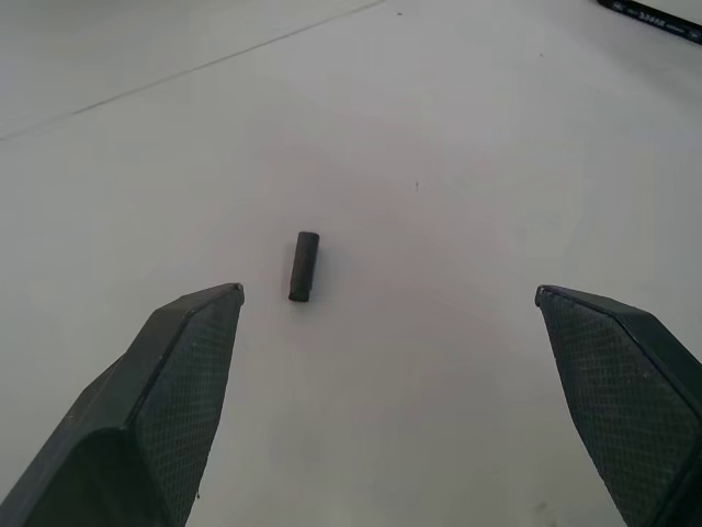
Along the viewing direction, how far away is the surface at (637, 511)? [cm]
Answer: Somewhere near 6.7 cm.
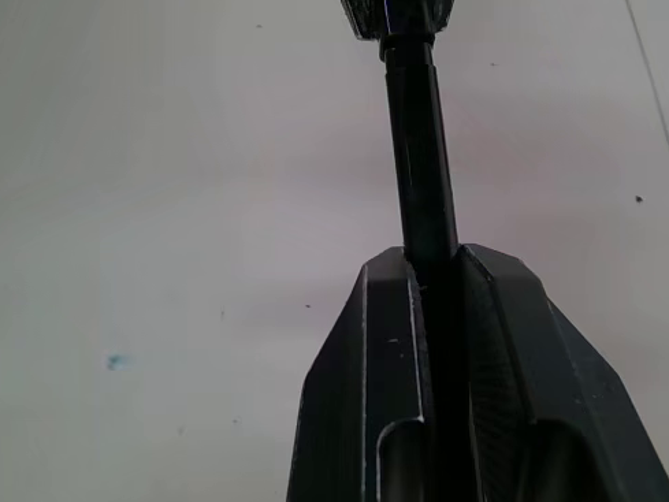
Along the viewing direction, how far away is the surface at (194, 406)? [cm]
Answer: Somewhere near 15.7 cm.
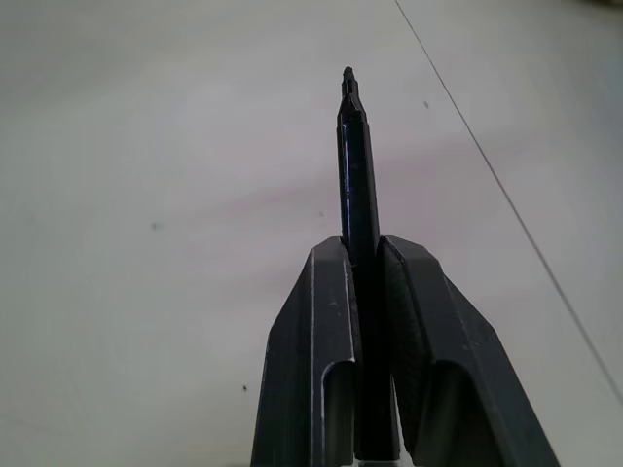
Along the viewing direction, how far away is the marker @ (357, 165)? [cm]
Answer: Somewhere near 10.0 cm.
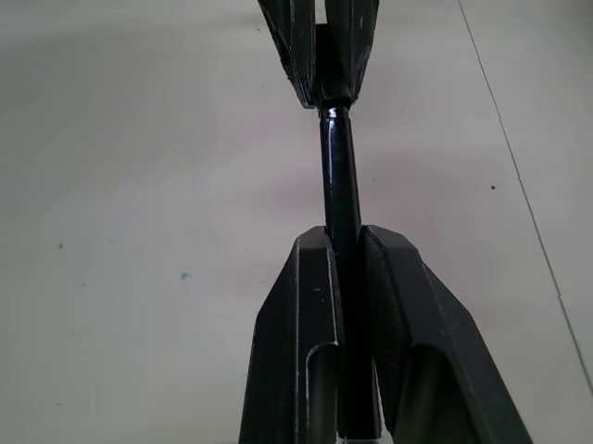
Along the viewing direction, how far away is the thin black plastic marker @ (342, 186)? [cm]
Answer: Somewhere near 9.6 cm.
